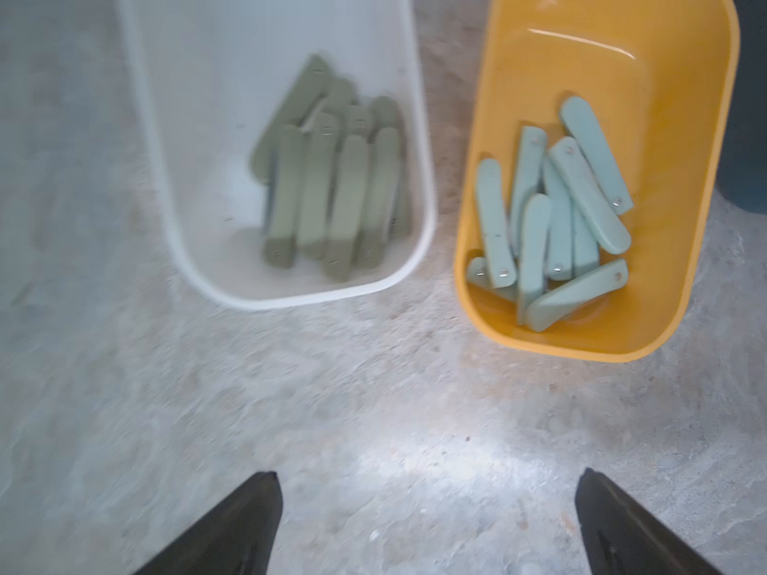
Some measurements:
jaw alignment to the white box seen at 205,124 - 6.5 inches left, 3.5 inches up.
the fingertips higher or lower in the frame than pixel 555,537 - Higher.
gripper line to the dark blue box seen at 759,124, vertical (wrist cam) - 3.5 inches up.
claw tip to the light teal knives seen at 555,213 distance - 8.5 inches.
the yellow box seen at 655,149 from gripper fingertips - 11.3 inches.
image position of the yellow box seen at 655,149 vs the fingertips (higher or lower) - Higher.
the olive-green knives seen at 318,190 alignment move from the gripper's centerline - 3.3 inches left, 1.9 inches up.
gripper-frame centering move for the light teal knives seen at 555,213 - 3.8 inches right, 1.2 inches up.
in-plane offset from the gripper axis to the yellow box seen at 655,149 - 6.9 inches right, 2.9 inches up.
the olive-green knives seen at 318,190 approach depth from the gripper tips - 7.2 inches.
